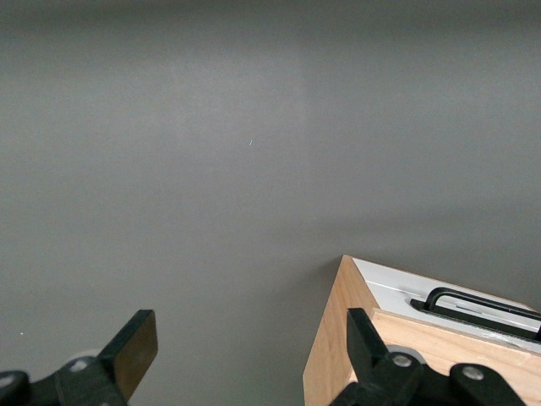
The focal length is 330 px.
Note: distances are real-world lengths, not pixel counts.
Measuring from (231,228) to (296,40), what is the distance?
33.5 centimetres

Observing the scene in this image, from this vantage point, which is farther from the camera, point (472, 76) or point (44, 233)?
point (44, 233)

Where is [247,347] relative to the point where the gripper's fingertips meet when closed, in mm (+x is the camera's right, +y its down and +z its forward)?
(-39, 208, 463)

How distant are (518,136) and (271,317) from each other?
53.0cm

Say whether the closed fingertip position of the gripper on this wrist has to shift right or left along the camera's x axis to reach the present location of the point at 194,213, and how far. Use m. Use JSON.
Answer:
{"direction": "left", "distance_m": 0.129}

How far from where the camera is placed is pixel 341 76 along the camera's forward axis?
53.7 cm

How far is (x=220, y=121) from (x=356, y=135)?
231mm

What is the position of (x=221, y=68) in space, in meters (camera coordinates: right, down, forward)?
(-0.085, -0.229, 0.541)

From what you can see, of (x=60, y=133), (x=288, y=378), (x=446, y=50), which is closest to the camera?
(x=446, y=50)

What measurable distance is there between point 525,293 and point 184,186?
0.641 metres

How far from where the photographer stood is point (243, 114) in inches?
21.75

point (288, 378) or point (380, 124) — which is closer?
point (380, 124)

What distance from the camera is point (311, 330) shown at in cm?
61.6

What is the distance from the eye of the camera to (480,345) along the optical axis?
15.01 inches

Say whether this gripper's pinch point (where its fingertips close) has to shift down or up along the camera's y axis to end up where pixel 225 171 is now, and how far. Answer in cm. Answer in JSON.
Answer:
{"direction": "up", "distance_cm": 12.4}

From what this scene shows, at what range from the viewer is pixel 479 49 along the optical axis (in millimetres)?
522

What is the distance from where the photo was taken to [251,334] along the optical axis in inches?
24.49

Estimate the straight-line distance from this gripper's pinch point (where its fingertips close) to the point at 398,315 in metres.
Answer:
0.277

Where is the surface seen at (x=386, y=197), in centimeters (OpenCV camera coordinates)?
(19.7, -1.6, 56.8)

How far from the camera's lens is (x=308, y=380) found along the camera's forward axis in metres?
0.578

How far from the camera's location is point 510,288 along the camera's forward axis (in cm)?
58.6

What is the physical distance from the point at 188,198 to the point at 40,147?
0.277 m

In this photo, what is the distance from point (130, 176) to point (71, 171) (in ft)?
0.354

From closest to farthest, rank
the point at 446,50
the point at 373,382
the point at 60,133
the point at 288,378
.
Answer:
1. the point at 373,382
2. the point at 446,50
3. the point at 60,133
4. the point at 288,378

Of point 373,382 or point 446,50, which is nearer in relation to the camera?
point 373,382

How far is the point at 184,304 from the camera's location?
0.617 metres

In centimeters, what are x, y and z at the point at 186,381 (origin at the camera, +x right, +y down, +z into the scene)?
(-17.2, 34.6, 64.5)
